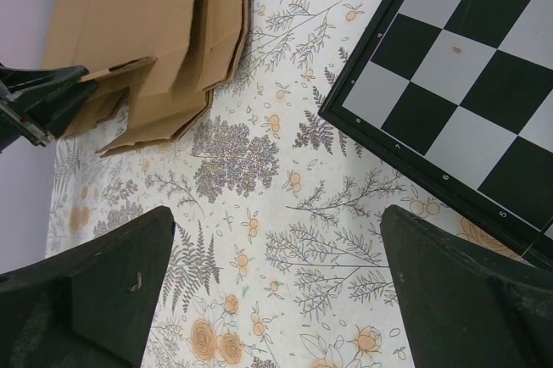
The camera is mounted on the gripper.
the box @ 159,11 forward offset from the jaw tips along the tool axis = 13.8 in.
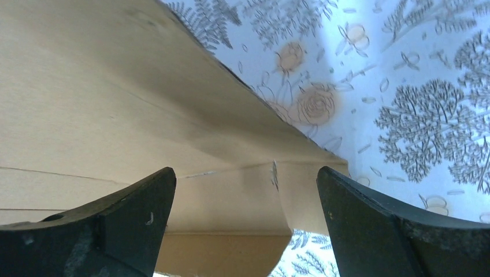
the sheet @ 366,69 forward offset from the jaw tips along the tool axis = 2.1 in.
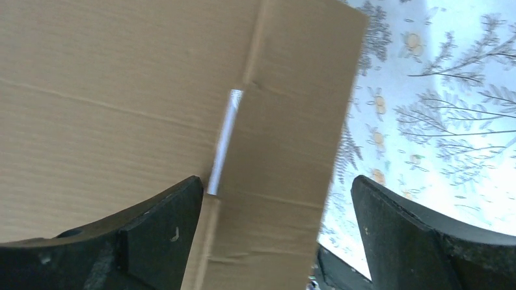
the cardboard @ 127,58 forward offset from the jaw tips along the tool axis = 1.5 in.
